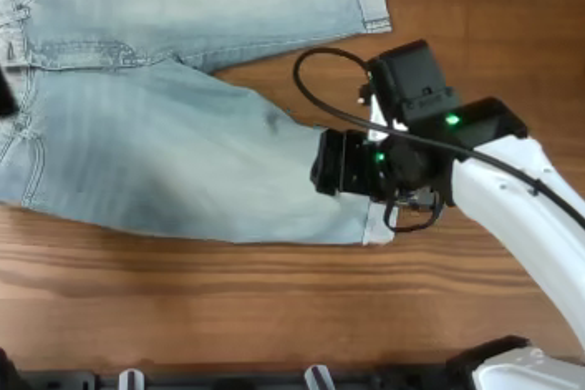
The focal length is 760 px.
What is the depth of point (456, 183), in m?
0.58
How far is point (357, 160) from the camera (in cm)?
75.8
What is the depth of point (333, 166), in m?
0.77
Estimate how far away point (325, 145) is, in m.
0.78
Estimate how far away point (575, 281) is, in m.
0.47
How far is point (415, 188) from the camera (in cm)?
71.7
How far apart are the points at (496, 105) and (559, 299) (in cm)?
16.7
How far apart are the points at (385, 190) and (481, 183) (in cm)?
19.8
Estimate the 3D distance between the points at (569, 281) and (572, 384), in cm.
12.5
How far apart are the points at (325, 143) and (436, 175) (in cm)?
18.2
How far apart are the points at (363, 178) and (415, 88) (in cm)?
13.5
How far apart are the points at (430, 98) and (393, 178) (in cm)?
9.7
